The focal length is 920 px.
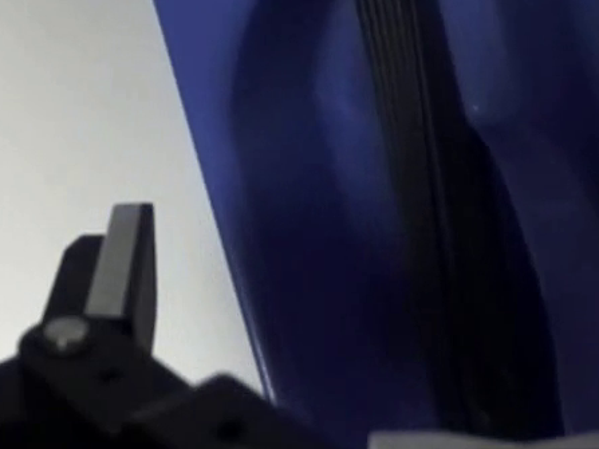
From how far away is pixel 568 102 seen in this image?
0.210 m

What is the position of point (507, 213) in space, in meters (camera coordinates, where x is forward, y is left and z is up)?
(0.238, -0.052, 0.003)

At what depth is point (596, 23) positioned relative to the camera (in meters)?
0.214

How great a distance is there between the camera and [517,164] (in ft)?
0.693

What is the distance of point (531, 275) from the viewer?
0.241 metres

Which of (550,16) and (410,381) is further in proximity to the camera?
(410,381)

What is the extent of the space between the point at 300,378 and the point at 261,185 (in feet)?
0.166

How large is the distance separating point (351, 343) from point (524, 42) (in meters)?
0.099

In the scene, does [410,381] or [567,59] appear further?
[410,381]

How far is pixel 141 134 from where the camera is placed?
0.280m

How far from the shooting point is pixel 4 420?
0.365ft

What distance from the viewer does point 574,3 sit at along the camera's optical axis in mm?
212

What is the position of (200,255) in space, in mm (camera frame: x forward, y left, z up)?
(287, 31, -9)

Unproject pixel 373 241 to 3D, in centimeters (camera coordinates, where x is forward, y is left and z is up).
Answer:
(25.6, -2.0, -0.4)

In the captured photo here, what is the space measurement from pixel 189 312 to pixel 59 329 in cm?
18.2

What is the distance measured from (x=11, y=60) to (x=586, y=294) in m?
0.188

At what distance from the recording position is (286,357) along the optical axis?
23.7 cm

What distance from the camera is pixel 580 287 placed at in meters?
0.228
